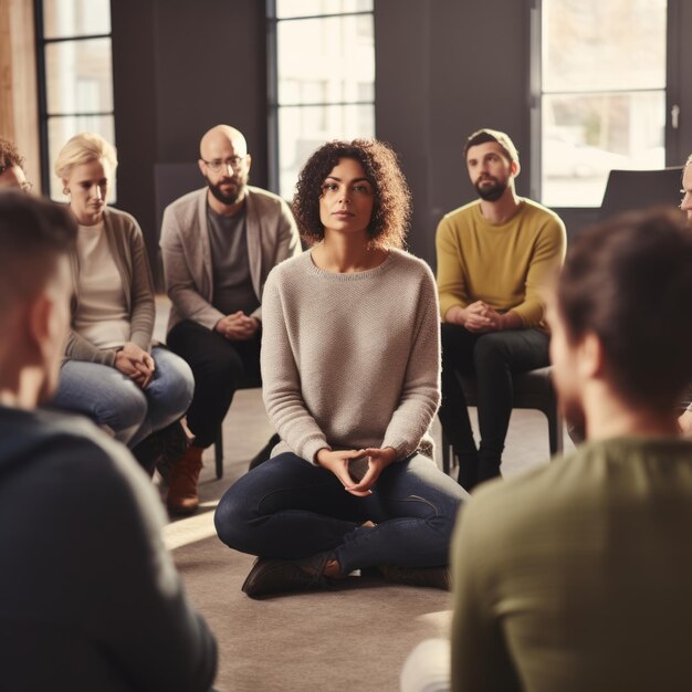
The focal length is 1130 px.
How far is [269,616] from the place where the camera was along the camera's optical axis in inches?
105

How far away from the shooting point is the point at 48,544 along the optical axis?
100cm

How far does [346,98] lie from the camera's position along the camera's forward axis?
25.2ft

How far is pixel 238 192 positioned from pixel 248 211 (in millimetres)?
73

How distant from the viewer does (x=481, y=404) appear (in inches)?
141

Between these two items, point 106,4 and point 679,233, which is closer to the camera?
point 679,233

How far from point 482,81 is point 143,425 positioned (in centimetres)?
411

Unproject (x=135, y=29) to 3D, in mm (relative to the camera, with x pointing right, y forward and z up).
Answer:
(-1482, 7980, 2229)

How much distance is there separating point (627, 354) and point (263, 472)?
188 cm

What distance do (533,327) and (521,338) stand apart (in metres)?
0.13

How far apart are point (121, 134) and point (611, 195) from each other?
178 inches

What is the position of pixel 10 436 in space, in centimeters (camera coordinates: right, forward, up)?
(-30, 101, -8)

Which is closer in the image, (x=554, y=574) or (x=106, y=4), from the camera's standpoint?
(x=554, y=574)

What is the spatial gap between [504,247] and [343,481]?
1.41 metres

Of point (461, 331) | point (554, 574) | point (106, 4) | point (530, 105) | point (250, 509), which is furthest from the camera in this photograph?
point (106, 4)

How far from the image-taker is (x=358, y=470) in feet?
9.08

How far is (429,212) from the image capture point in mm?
7039

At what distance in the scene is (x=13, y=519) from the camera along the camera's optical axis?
1.00 metres

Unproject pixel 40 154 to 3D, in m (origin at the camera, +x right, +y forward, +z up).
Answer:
(-2.35, 8.70, 1.47)

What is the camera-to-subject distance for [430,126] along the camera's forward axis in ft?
23.0

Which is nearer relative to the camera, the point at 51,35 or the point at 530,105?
the point at 530,105

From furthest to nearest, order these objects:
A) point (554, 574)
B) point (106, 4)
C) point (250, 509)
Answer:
point (106, 4) → point (250, 509) → point (554, 574)

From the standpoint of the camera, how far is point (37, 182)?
28.5 ft
